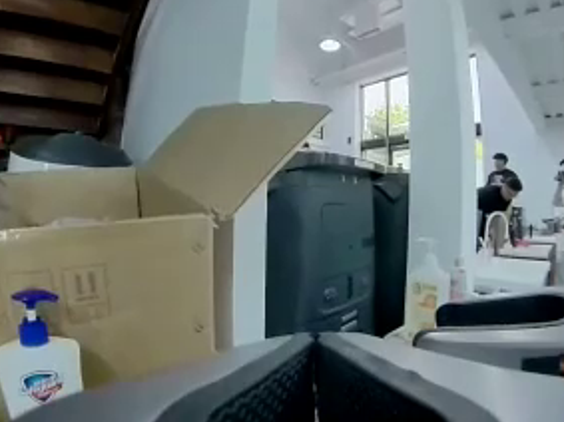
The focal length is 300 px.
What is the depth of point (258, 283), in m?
0.72
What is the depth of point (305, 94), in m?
5.10
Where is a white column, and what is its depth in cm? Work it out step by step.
Position in the image: (437, 122)
Endpoints: (409, 99), (471, 96)
Size in the image = sqrt((471 - 409)^2 + (99 - 96)^2) = 62 px
Real size: about 25.9 cm
Depth = focal length * real size / size in the image = 300 * 25.9 / 62 = 125.3 cm
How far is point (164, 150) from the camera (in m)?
0.76
